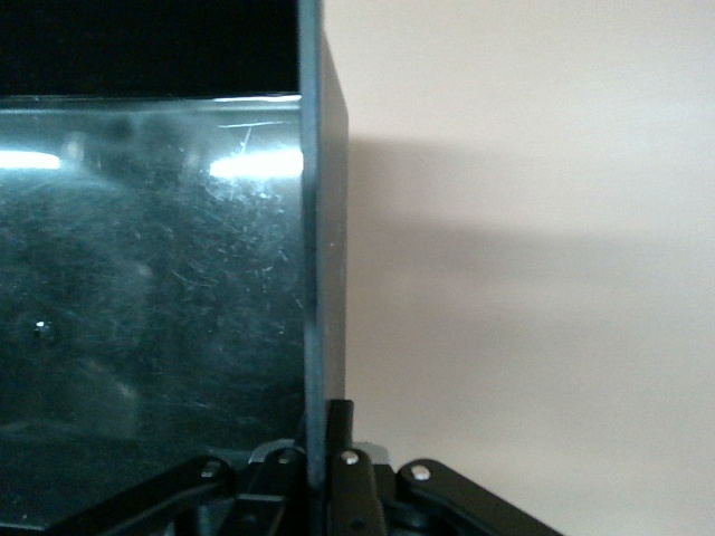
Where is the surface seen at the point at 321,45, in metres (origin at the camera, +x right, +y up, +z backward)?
(-0.008, 0.046, -0.088)

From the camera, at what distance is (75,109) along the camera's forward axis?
0.207 meters

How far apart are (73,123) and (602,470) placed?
0.406 metres

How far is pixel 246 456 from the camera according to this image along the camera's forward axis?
9.48 inches

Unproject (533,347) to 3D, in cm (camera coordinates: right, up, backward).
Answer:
(12.0, -5.4, -29.9)

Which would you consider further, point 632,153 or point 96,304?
point 632,153

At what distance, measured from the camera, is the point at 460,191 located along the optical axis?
10.83 inches

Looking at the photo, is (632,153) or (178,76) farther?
(632,153)

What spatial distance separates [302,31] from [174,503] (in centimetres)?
10.7

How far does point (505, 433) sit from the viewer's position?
1.028 ft

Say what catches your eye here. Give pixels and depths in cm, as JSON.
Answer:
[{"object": "wall", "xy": [469, 223], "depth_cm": 28.0}]

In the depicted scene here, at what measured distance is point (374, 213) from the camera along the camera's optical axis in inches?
10.96

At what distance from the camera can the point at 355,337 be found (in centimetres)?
29.7

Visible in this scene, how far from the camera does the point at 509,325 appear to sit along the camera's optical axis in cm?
29.5

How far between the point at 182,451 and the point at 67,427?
6.8 centimetres

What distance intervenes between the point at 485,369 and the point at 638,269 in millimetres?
122

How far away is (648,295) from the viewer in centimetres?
29.1

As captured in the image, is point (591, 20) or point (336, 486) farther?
point (591, 20)
